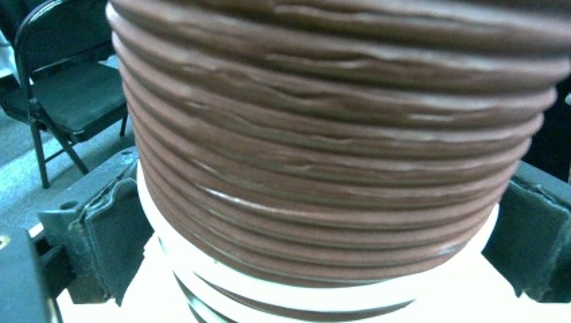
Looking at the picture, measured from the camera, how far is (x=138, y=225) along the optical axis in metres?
0.078

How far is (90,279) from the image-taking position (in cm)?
6.8

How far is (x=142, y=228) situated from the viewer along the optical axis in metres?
0.080

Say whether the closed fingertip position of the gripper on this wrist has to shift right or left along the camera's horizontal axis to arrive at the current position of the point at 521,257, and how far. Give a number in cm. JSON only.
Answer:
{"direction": "right", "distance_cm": 4.6}

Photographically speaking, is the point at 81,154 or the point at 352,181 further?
the point at 81,154

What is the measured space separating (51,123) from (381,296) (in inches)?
43.71

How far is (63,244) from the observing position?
65 mm

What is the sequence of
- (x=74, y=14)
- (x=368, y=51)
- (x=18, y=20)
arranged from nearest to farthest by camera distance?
(x=368, y=51) < (x=74, y=14) < (x=18, y=20)

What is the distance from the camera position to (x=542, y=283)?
0.067 meters

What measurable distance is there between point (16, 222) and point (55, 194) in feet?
0.487

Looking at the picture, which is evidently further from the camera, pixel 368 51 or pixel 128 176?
pixel 128 176

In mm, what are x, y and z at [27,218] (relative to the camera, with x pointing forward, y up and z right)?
(1060, -208, -944)

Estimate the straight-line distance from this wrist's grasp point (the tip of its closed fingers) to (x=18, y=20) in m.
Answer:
1.627

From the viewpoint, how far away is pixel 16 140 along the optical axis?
53.61 inches

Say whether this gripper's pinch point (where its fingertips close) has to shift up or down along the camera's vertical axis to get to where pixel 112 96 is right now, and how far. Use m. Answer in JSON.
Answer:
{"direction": "up", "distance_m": 0.224}

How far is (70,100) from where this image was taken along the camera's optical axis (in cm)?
94.5

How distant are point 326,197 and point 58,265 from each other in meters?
0.061

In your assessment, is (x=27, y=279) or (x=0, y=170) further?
(x=0, y=170)

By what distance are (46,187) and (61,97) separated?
17.12 inches

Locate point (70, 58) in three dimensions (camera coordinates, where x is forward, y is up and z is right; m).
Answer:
(0.868, 0.310, -0.644)

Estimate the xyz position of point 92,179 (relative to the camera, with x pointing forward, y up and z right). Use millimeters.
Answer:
(73, -4, -49)

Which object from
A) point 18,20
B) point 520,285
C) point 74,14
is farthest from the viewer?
point 18,20

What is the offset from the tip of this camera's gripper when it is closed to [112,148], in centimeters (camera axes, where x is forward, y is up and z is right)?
(119.7, 6.1, -79.0)

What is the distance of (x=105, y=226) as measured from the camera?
0.068 metres

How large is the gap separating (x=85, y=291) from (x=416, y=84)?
84 millimetres

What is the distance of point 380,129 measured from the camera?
0.041 metres

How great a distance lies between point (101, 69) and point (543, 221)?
134.3 centimetres
